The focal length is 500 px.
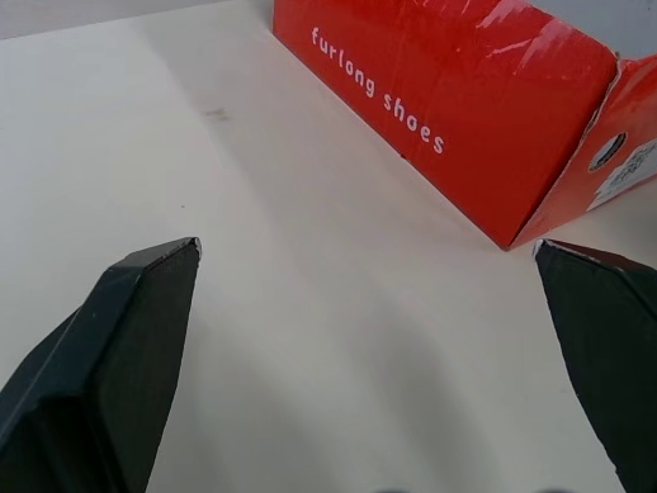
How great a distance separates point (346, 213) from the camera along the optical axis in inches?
7.43

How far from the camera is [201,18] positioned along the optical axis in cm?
28.0

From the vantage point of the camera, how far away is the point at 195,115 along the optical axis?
21.6 centimetres

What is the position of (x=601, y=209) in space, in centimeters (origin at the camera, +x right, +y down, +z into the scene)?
(11.8, -1.6, 21.4)

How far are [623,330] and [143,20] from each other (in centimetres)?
28.0

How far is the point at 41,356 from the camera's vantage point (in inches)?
2.52

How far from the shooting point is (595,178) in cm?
18.3

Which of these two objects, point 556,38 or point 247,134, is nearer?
point 556,38

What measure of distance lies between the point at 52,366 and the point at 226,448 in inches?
2.77

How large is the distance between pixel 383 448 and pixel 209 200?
10.3 centimetres

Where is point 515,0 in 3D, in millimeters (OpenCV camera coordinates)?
(58, -77, 153)

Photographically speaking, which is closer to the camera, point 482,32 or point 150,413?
point 150,413

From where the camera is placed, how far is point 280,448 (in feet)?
0.41

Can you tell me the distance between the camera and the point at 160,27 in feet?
0.88

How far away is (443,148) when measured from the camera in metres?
0.20

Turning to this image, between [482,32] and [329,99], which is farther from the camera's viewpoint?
[329,99]

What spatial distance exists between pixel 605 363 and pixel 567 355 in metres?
0.01

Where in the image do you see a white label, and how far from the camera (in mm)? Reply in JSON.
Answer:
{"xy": [650, 161], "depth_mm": 209}
